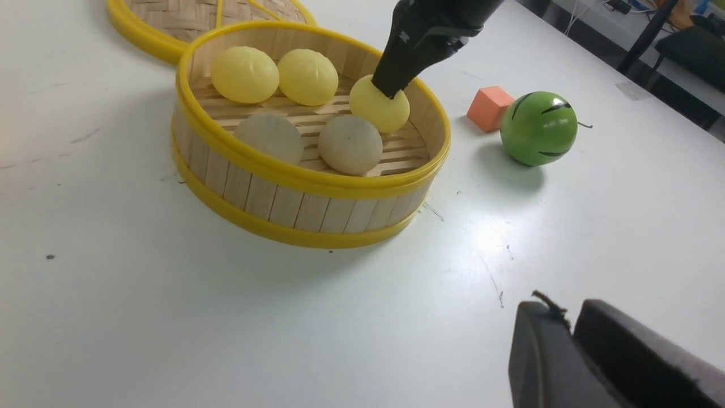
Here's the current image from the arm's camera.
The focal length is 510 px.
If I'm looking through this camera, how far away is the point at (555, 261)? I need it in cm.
46.4 cm from the camera.
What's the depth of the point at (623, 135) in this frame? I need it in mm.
Roughly 715 mm.
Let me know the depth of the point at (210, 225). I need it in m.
Close to 0.364 m.
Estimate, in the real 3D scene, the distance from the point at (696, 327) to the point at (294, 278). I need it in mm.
They're about 365 mm apart.
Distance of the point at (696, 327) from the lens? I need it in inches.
Roughly 18.1 in.
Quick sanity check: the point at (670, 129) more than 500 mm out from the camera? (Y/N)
Y
